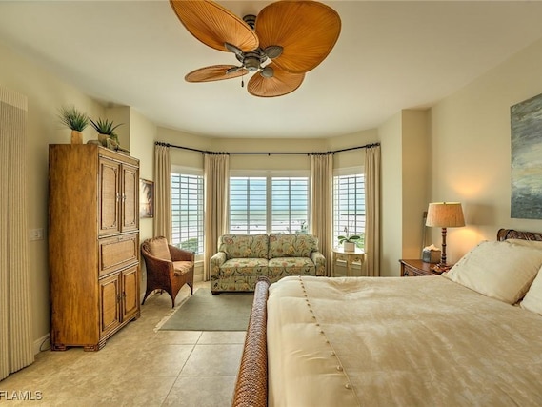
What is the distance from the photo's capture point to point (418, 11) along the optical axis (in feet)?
6.04

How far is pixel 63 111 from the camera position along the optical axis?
3037mm

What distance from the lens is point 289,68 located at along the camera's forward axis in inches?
71.4

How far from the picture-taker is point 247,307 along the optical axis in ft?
12.1

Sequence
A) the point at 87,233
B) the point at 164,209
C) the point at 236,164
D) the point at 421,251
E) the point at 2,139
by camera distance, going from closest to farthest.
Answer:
the point at 2,139 → the point at 87,233 → the point at 421,251 → the point at 164,209 → the point at 236,164

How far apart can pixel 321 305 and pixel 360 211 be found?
356 cm

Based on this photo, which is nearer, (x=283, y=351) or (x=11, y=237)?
(x=283, y=351)

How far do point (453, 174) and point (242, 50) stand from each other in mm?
3032

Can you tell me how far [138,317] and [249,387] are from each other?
302cm

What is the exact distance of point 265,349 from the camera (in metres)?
1.30

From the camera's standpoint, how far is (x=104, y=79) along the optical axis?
301 cm

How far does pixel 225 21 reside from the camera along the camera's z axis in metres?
1.40

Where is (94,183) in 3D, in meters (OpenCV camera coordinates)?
(-1.75, -0.20, 2.63)

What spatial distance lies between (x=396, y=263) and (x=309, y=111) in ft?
9.02

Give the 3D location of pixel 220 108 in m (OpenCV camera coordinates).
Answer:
(-0.73, -1.39, 3.78)

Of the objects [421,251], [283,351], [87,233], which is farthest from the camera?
[421,251]

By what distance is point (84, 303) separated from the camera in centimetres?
264

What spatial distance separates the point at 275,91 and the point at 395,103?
2.16 metres

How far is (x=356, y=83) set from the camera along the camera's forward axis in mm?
2949

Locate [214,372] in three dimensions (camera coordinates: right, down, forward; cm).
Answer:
(-49, 148, 227)

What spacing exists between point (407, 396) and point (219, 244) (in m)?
4.29

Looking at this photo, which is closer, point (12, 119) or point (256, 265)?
point (12, 119)

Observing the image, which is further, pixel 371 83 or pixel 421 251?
pixel 421 251
